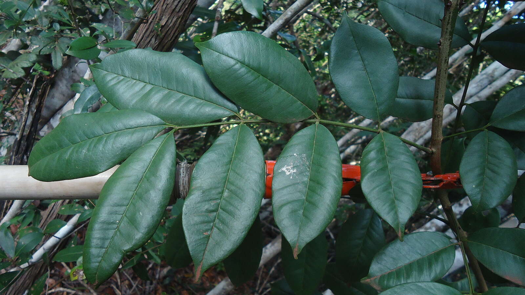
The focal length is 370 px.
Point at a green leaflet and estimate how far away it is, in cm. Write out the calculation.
Location: (223, 197)
Opposite edges: (197, 278), (246, 127)
Size in pixels = √((246 − 197)² + (278 − 127)²) = 159 px
Physical size ≈ 10.8 cm
Distance from the camera = focal length × physical size / size in pixels = 370 × 10.8 / 159 = 25.1 cm
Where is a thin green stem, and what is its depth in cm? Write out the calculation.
Location: (304, 121)
Opposite edges: (166, 125), (430, 150)
Size in pixels = √((430 − 166)² + (150 − 125)²) = 265 px
Physical size ≈ 22.0 cm
Distance from the camera = focal length × physical size / size in pixels = 370 × 22.0 / 265 = 30.7 cm
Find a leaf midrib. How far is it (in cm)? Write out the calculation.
Location: (127, 206)
Opposite edges: (95, 280), (168, 135)
Size in pixels = √((168 − 95)² + (280 − 135)²) = 162 px
Physical size ≈ 10.6 cm
Distance from the camera = focal length × physical size / size in pixels = 370 × 10.6 / 162 = 24.2 cm
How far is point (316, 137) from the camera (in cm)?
28.1
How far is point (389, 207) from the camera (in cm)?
25.5
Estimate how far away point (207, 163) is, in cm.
26.1
